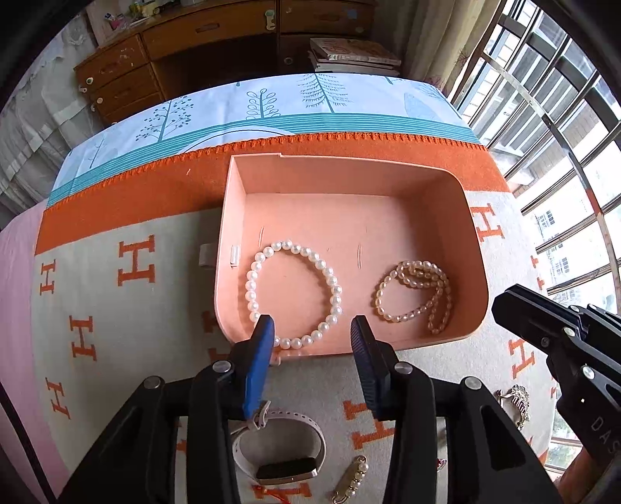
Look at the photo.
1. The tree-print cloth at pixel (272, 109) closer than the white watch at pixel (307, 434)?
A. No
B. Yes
A
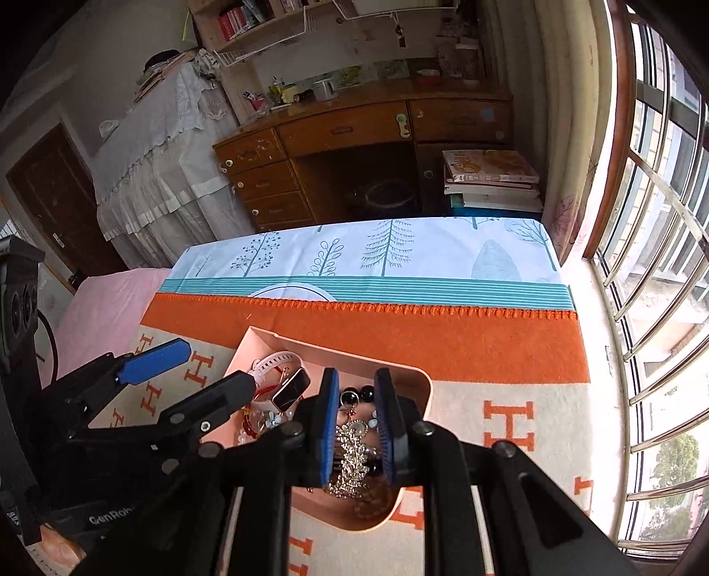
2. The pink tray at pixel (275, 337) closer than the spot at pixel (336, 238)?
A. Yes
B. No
A
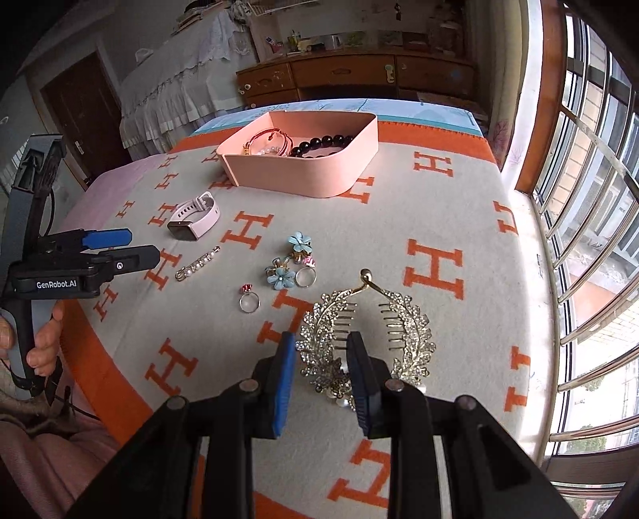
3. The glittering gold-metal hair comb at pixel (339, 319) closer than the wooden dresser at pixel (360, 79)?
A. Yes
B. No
A
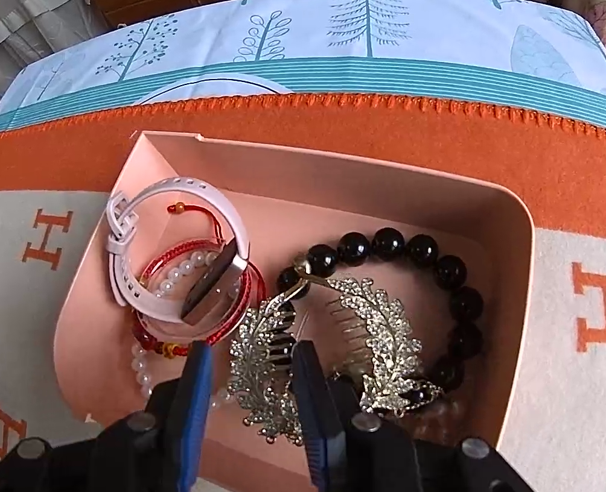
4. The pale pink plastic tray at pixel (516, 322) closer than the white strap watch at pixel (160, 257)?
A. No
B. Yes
B
